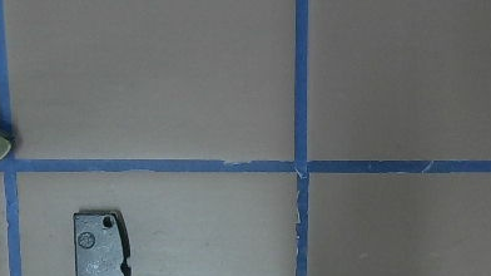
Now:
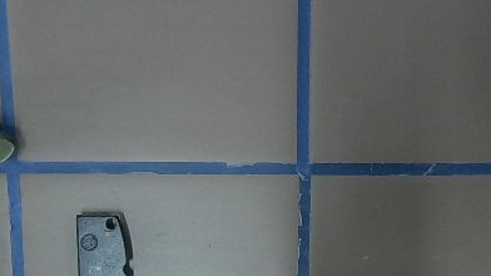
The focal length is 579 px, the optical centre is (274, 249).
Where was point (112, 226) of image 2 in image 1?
[109, 224]
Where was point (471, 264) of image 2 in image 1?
[470, 261]
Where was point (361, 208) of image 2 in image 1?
[359, 206]
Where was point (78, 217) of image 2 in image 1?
[75, 215]
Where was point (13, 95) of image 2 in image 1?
[9, 93]
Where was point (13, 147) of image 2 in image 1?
[9, 145]
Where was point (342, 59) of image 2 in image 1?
[340, 56]
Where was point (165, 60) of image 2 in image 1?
[163, 58]
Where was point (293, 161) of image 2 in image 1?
[291, 158]
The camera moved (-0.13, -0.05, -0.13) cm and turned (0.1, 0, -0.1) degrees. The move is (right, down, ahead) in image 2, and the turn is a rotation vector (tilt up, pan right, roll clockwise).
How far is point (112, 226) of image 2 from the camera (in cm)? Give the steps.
In image 1: (109, 224)
Lens distortion: small
With the camera's turn undone = (109, 224) rotated by (-0.1, 0, 0.1) degrees = (109, 225)
Parallax in x = 109 - 112 = -3 px, too small to triangulate
Depth by eye ≈ 47.6 cm
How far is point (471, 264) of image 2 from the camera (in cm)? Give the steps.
In image 1: (470, 261)
Lens distortion: small
With the camera's turn undone = (470, 261) rotated by (-0.1, 0, 0.1) degrees = (470, 262)
Parallax in y = 262 - 264 = -2 px, too small to triangulate
Depth by eye ≈ 48.8 cm
